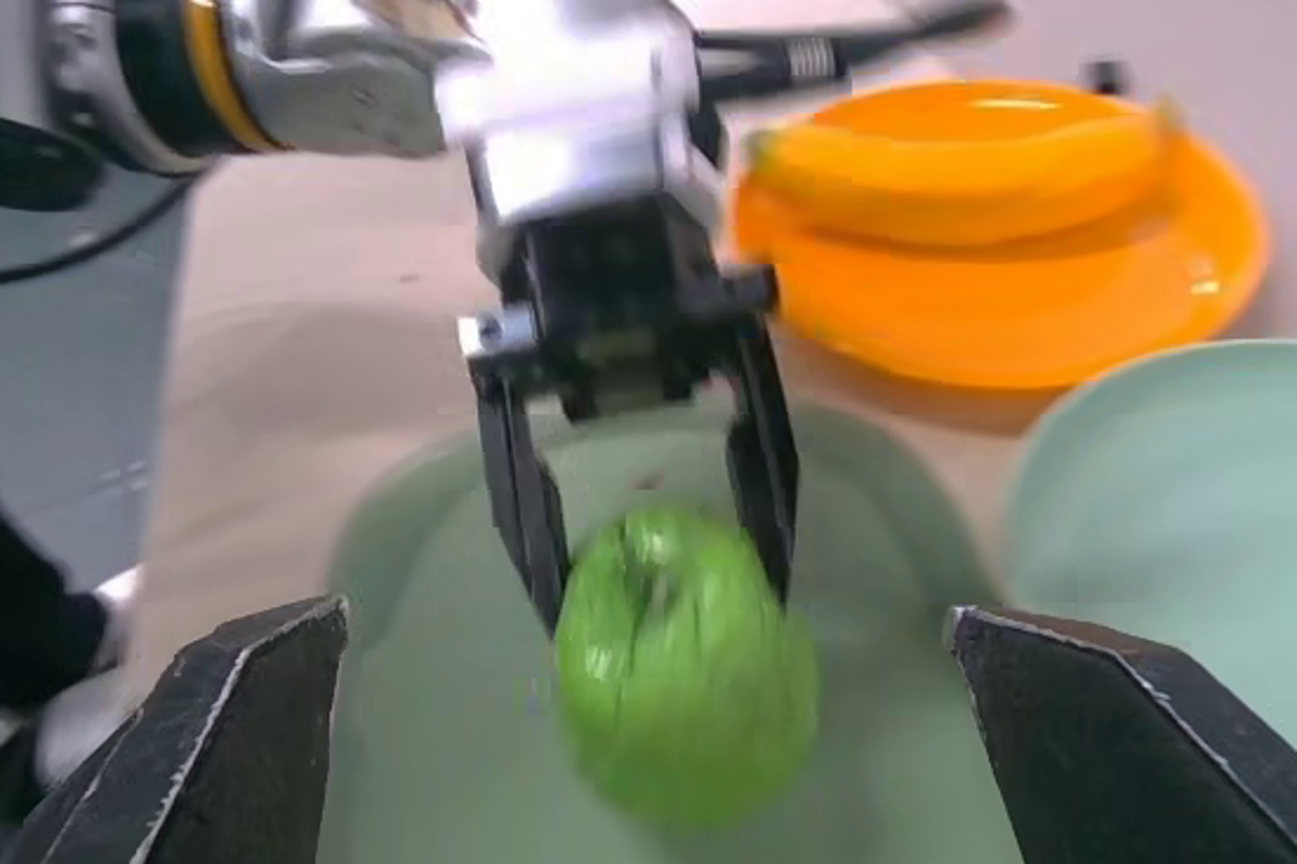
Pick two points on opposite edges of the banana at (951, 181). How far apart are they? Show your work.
Actual span ~ 15.1 cm
Endpoints: (775, 193), (1163, 168)
Span in the image = sqrt((1163 - 775)**2 + (193 - 168)**2) = 389 px
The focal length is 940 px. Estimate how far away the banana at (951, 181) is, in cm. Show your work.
Distance from the camera = focal length * actual span / span in the image = 940 * 15.1 / 389 = 36.5 cm
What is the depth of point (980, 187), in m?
0.355
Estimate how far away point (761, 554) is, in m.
0.227
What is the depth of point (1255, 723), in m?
0.067
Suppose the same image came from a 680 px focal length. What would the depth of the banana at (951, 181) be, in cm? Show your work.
Distance from the camera = focal length * actual span / span in the image = 680 * 15.1 / 389 = 26.4 cm
